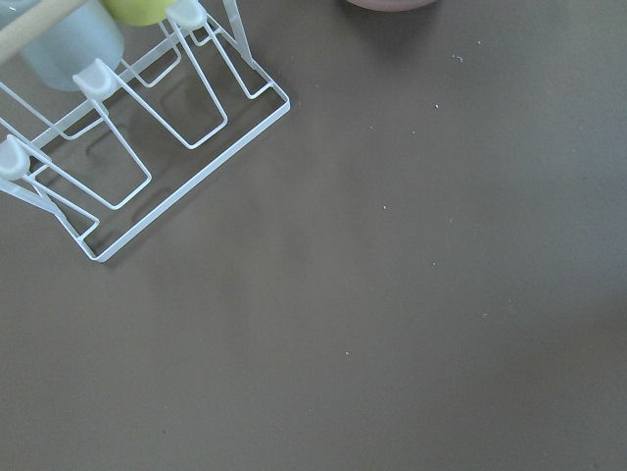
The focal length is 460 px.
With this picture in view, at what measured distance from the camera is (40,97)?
438mm

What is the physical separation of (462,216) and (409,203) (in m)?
0.048

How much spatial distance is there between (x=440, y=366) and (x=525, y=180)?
0.183 metres

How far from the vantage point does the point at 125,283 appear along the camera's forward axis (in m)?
0.401

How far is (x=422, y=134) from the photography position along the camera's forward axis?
0.422 metres

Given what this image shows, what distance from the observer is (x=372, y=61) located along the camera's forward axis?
43.8 cm

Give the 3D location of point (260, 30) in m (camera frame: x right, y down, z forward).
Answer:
(-0.053, -0.203, 0.447)

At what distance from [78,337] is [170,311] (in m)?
0.082

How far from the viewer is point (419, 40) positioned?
44.1 centimetres

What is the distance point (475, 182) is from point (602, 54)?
0.595 ft

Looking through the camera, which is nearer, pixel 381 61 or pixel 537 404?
pixel 537 404

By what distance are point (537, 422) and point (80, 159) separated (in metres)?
0.461

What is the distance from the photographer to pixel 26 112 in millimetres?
435

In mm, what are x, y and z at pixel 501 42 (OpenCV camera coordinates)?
(180, -188, 438)

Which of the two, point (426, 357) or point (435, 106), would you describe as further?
point (435, 106)

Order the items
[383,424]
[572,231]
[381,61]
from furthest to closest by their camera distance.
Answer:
1. [381,61]
2. [572,231]
3. [383,424]

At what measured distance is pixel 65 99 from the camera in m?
0.436

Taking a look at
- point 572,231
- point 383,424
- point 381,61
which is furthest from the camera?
point 381,61

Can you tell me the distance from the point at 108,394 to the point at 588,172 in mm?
463

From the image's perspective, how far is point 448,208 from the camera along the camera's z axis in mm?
407

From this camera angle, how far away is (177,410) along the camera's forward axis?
379 millimetres

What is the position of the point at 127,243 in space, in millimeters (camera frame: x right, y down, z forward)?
(-167, 5, 408)

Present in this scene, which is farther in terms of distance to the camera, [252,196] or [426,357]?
[252,196]
